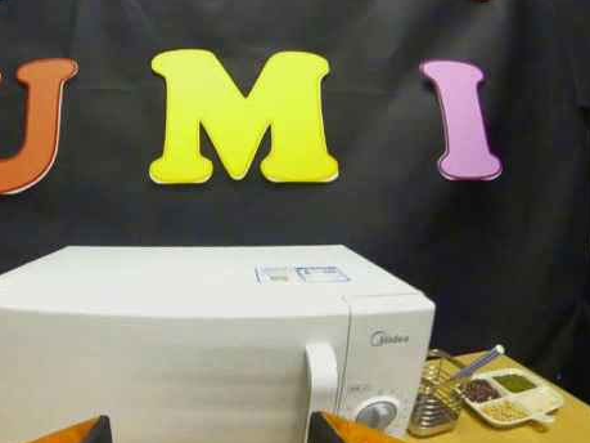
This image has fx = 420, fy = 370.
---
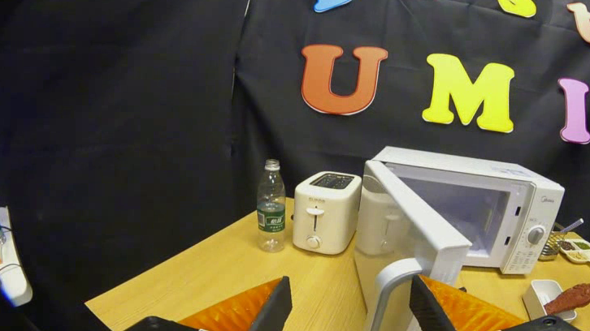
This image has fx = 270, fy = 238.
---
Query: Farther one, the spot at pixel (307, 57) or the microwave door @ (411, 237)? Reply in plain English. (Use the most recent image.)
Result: My answer is the spot at pixel (307, 57).
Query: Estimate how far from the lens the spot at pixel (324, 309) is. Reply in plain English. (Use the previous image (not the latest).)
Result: Depth: 11.2 inches.
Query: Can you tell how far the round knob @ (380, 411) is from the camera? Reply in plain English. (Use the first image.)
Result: 11.6 inches from the camera.
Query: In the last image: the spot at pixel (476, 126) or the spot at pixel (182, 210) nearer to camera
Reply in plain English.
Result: The spot at pixel (476, 126) is in front.
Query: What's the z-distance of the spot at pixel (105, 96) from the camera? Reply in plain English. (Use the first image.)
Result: The camera is 25.7 inches from the spot at pixel (105, 96).
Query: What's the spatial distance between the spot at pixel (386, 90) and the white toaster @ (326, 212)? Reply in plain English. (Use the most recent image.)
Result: 21.7 inches
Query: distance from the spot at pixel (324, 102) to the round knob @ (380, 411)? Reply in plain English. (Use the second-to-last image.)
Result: Somewhere around 24.5 inches.
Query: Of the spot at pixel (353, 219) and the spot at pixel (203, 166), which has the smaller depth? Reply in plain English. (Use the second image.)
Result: The spot at pixel (353, 219) is nearer.
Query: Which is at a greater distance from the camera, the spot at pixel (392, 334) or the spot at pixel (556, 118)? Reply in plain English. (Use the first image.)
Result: The spot at pixel (556, 118) lies farther out.
